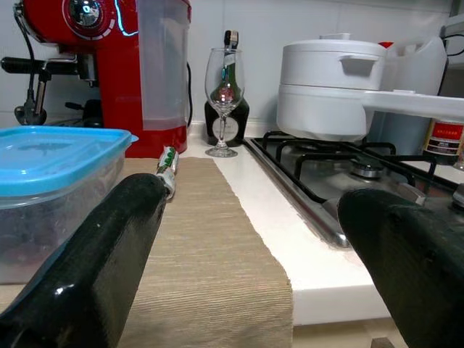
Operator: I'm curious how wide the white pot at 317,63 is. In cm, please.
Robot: 7.4 cm
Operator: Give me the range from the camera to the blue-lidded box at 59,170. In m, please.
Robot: 0.177 m
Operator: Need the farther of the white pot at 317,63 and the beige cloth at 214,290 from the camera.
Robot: The white pot
